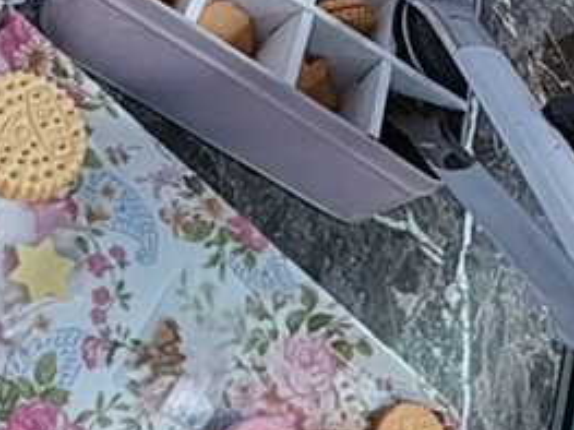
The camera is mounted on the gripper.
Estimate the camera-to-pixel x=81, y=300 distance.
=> 258 mm
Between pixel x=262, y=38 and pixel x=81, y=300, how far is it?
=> 134 mm
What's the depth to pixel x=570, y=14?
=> 560 mm
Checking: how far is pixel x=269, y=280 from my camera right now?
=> 305 mm
